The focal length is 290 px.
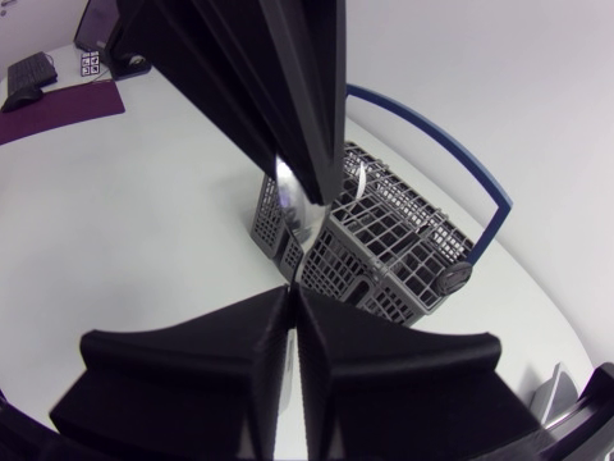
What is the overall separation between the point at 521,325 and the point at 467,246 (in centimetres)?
28.4

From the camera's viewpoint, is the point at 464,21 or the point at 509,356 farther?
the point at 464,21

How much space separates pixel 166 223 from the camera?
340 mm

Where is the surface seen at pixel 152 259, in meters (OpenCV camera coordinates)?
(-0.175, 0.035, 0.298)

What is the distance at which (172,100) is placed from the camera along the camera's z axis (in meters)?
0.573

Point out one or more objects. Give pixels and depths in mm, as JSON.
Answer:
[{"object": "basket", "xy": [377, 250], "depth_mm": 251}]

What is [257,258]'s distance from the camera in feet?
1.147

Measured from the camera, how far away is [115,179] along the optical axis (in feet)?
1.173

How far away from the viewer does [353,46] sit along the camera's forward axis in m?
0.696

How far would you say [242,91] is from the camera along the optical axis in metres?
0.068

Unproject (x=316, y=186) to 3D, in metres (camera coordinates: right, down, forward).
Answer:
(0.003, -0.012, 0.077)

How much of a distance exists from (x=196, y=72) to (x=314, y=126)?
3.5 cm

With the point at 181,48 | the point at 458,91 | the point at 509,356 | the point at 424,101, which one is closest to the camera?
the point at 181,48

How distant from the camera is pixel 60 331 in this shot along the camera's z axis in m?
0.198

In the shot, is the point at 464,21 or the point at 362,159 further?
the point at 464,21

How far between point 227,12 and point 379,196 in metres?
0.265

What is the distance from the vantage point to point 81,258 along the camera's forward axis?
0.854 feet

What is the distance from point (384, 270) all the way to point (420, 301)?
0.039m
